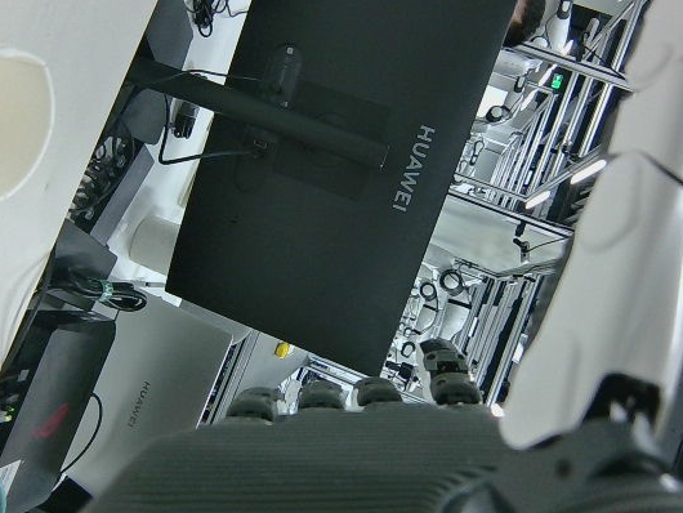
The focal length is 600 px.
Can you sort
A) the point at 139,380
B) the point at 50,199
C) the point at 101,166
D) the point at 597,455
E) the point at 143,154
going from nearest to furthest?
the point at 597,455, the point at 50,199, the point at 101,166, the point at 143,154, the point at 139,380

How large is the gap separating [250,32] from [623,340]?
758mm

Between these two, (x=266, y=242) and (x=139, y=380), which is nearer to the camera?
(x=266, y=242)

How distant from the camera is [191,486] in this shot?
0.088 metres

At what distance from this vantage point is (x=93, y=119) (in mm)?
551

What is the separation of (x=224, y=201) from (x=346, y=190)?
162mm

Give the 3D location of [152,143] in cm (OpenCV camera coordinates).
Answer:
(-25.9, -15.5, 81.2)

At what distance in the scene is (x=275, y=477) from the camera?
8.8 cm

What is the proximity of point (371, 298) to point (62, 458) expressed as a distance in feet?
1.595

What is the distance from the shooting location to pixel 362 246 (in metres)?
0.744

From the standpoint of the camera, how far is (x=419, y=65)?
0.716m

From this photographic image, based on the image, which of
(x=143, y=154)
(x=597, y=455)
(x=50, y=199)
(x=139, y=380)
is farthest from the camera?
(x=139, y=380)

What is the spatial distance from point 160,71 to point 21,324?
0.312 meters

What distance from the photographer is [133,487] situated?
8.9 cm

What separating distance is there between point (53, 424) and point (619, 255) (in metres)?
0.824

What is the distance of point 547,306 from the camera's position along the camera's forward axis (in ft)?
0.274

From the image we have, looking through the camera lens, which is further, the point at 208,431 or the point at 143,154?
the point at 143,154

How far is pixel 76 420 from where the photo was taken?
824mm

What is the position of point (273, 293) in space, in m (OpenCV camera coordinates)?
(-0.088, 0.047, 0.775)

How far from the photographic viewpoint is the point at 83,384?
80.3cm

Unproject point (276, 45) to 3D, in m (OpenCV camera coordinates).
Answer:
(-0.082, -0.266, 0.747)

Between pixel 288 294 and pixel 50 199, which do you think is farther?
pixel 288 294
